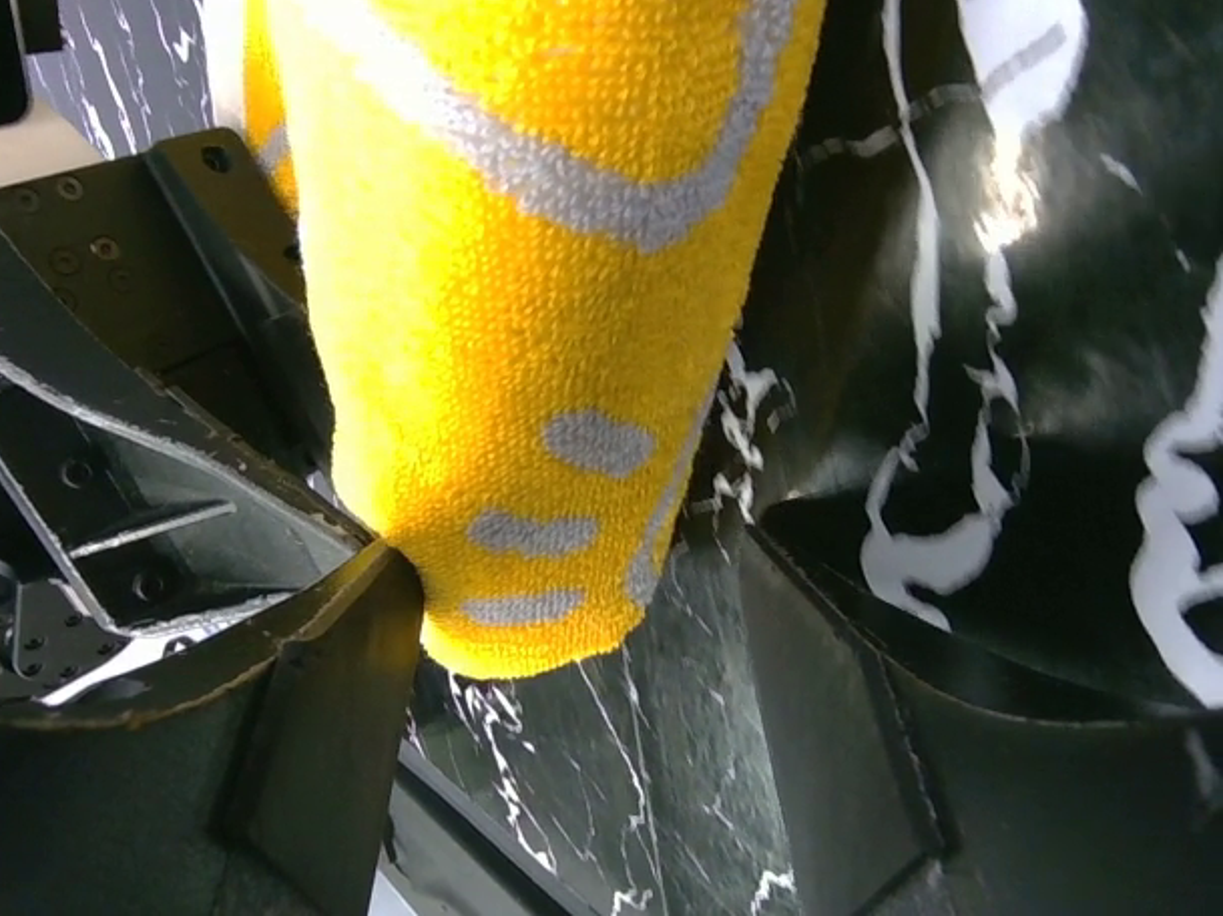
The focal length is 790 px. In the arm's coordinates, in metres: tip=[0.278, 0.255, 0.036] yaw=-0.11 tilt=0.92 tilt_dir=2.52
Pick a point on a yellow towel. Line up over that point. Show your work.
Yellow towel: pixel (537, 137)
Going straight down, the gripper lands at: (578, 544)
Offset right in the image ≈ 0.023 m (measured parallel to the ground, though from here the point appears left of the landing spot)
Offset up in the image ≈ 0.076 m
Image right, in the arm's axes = (cos(yaw), sin(yaw)) = (cos(-0.11), sin(-0.11)) = (0.994, -0.110)
Image up, in the arm's axes = (-sin(yaw), cos(yaw)) = (0.110, 0.994)
Move = offset right × image right + offset up × image up = 0.023 × (0.994, -0.110) + 0.076 × (0.110, 0.994) = (0.031, 0.073) m
Goal = tip + move = (0.278, 0.255) + (0.031, 0.073) = (0.309, 0.328) m
Length of the move = √(0.031² + 0.073²) = 0.079 m
Lined up before moving (within 0.02 m)? 0.079 ≥ 0.02, so no
